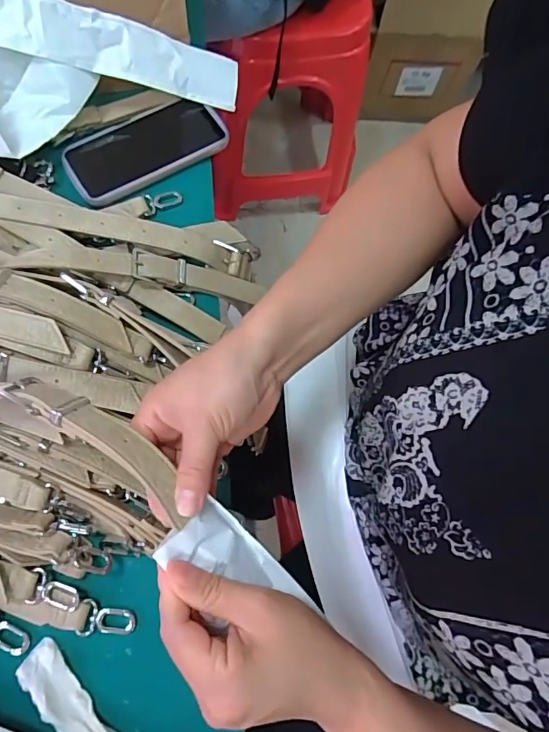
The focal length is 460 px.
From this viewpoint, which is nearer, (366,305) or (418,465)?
(418,465)

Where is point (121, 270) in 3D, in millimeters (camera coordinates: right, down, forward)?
(-139, -83, 392)

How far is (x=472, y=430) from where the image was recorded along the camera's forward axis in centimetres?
24.6

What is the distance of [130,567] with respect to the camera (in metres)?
0.350

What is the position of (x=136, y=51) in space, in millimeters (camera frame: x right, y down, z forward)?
(-148, -324, 464)

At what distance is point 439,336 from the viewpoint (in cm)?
26.7

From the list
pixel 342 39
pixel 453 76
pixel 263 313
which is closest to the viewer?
pixel 263 313

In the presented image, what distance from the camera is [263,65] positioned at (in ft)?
3.178

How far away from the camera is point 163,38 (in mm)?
471

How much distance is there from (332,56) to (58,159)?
73.0 cm

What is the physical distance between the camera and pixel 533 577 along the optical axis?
217 millimetres

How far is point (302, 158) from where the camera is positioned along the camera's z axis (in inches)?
57.83

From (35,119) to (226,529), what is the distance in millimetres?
454

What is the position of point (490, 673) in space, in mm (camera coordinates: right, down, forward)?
(95, 143, 235)

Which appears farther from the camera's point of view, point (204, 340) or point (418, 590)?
point (204, 340)

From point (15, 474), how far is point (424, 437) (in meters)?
0.285

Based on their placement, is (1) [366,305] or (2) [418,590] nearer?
(2) [418,590]

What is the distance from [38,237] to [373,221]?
0.970ft

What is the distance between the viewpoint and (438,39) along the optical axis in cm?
133.2

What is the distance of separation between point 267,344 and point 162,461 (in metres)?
0.095

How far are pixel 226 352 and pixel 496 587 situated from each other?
0.578ft

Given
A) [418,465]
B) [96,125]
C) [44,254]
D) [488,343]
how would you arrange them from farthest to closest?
[96,125] > [44,254] > [418,465] > [488,343]

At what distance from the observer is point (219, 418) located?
0.267 m
